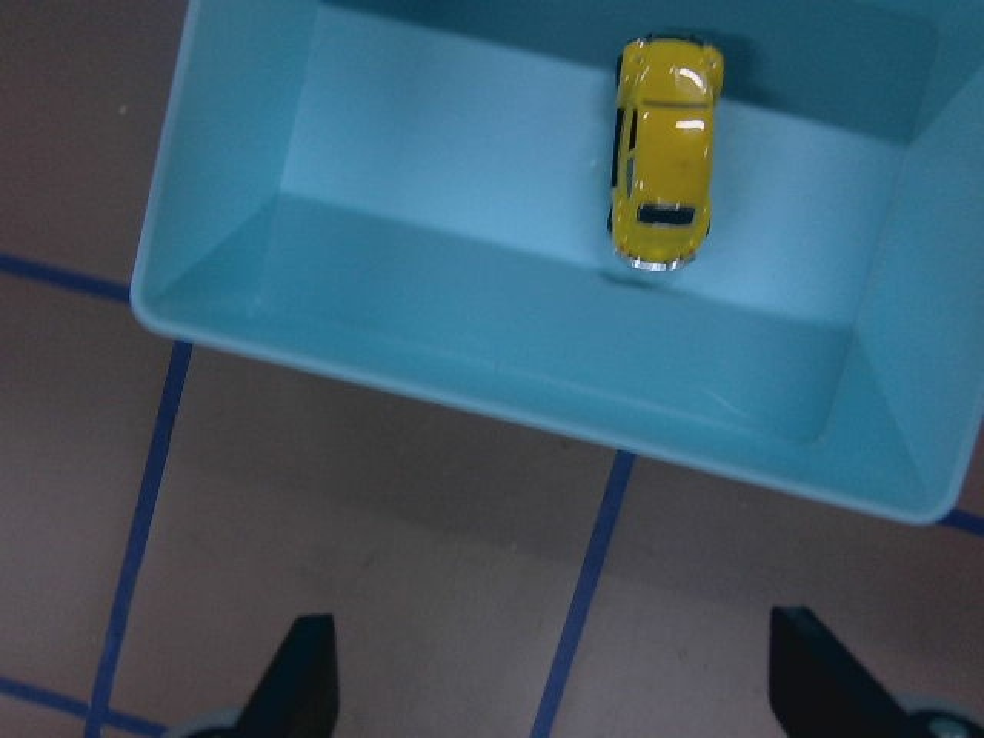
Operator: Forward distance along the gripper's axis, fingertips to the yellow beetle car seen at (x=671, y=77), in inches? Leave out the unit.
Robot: 7.1
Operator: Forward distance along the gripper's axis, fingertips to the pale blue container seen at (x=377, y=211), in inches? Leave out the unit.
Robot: 8.5
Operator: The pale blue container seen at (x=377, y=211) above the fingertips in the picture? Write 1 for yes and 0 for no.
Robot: 1
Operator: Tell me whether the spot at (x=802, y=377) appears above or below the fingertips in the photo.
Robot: above
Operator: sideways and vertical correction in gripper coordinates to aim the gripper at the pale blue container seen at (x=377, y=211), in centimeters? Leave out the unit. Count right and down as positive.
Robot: (-7.3, -12.0)
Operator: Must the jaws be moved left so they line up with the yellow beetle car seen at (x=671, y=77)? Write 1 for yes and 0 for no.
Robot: 0
